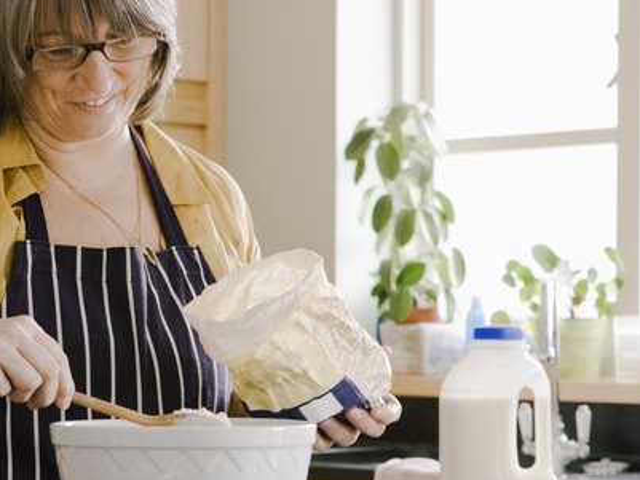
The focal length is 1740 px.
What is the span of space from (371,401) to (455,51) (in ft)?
9.07

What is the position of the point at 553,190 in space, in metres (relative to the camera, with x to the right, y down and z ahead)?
(0.54, -0.11, 4.05)

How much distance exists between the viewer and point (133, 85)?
1.85m

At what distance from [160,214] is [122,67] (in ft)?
0.55

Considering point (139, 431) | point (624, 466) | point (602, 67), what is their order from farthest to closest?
point (602, 67) > point (624, 466) > point (139, 431)

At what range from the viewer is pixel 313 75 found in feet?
13.7

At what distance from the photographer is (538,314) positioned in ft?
11.5

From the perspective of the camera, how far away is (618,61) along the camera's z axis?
3881 mm

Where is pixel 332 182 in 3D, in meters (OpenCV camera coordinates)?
(0.03, -0.14, 4.12)

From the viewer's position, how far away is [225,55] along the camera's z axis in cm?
435

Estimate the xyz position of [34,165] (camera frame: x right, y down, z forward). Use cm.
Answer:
(-30, -8, 183)

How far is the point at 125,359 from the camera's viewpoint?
69.7 inches

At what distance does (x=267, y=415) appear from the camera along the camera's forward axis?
1.60 m

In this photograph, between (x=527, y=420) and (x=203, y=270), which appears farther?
(x=527, y=420)

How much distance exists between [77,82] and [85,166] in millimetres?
122

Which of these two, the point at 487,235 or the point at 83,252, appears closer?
the point at 83,252

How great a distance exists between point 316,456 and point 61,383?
7.23 feet

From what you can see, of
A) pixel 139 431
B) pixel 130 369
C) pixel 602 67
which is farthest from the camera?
pixel 602 67

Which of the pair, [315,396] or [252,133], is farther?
[252,133]

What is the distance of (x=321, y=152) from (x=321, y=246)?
0.23 metres

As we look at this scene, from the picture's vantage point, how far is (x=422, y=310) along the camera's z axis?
3937mm

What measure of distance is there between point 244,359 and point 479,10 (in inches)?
111

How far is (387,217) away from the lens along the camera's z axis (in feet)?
13.1
